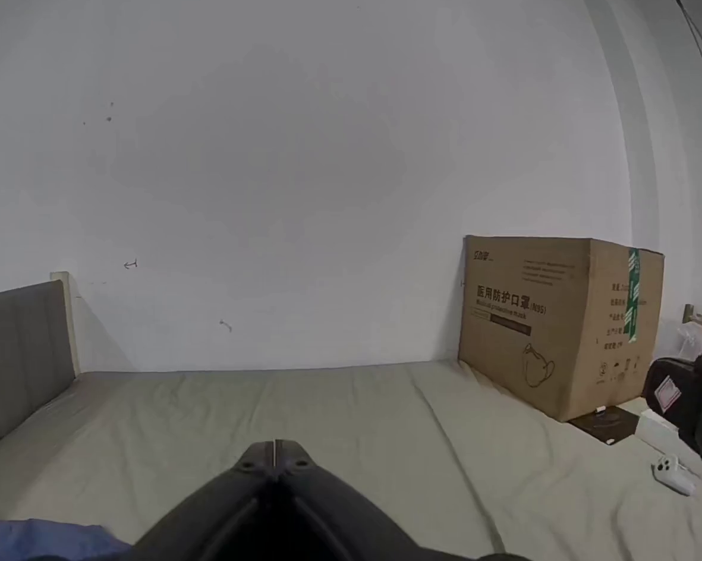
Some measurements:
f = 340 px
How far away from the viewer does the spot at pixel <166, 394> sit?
Roughly 0.853 meters
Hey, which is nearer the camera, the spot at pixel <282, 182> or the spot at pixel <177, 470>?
The spot at pixel <177, 470>
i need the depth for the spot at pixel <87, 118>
Roughly 0.873 meters
